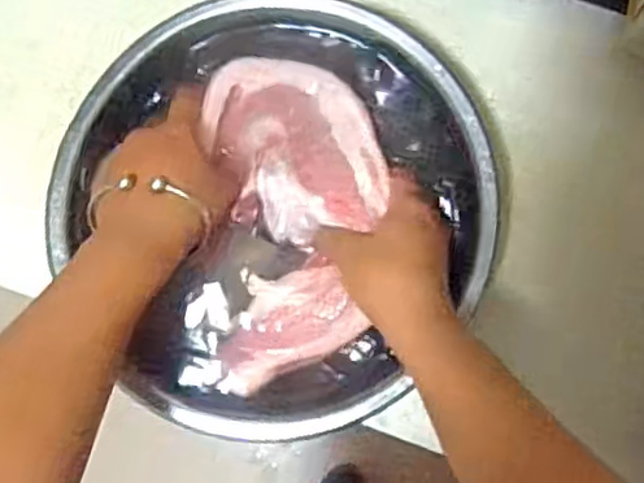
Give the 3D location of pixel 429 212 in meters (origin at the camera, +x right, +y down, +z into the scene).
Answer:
(0.072, -0.020, 0.532)

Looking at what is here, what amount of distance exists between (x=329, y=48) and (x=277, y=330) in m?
0.201

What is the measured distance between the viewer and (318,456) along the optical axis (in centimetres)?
137.4

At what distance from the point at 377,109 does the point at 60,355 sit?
277 millimetres

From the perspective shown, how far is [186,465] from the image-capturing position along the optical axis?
1.388 meters

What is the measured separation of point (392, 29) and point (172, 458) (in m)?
1.019

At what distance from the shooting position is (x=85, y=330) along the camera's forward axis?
42.2 centimetres

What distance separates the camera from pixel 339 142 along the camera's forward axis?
1.793 feet

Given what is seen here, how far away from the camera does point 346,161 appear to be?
1.764 ft

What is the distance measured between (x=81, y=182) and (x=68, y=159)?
19 mm

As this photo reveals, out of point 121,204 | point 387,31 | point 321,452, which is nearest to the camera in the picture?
point 121,204

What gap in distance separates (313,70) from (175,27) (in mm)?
101

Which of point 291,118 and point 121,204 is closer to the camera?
point 121,204

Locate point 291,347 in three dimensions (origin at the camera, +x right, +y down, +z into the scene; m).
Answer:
(-0.019, 0.068, 0.542)

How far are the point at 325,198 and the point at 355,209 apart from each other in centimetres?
2.2

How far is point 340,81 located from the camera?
569 millimetres

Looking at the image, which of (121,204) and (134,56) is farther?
(134,56)

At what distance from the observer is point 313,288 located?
1.770ft

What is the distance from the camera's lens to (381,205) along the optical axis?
1.751 feet

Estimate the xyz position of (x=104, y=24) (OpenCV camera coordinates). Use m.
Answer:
(-0.183, -0.185, 0.673)

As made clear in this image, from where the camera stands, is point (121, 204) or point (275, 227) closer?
point (121, 204)

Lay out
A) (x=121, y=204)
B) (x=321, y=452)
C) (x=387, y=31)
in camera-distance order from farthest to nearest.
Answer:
(x=321, y=452)
(x=387, y=31)
(x=121, y=204)

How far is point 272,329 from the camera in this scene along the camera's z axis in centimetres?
54.0
